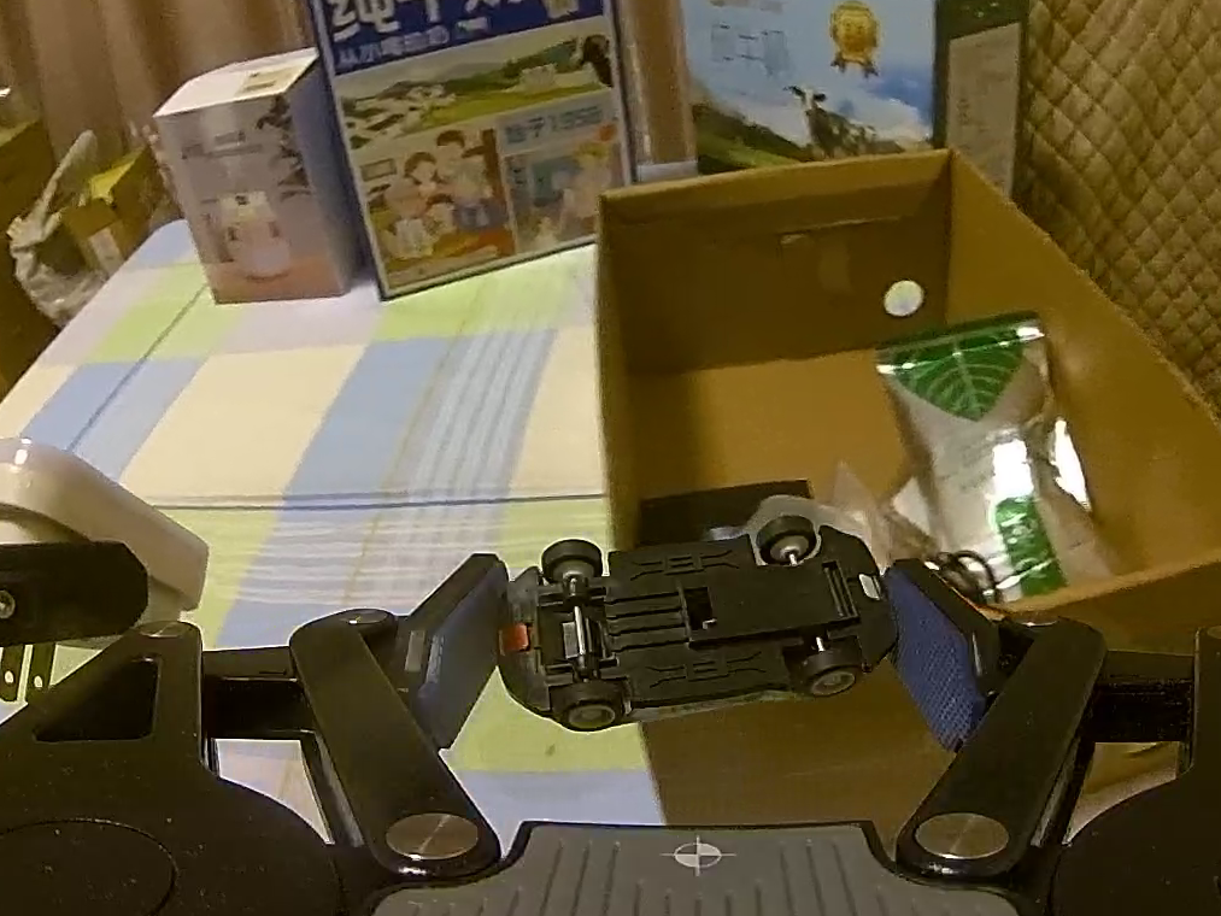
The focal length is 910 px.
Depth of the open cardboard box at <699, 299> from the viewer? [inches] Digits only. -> 21.1
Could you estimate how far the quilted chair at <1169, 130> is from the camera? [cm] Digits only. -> 76.0
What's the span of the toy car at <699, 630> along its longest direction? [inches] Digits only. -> 2.2
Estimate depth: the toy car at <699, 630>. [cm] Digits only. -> 12.4
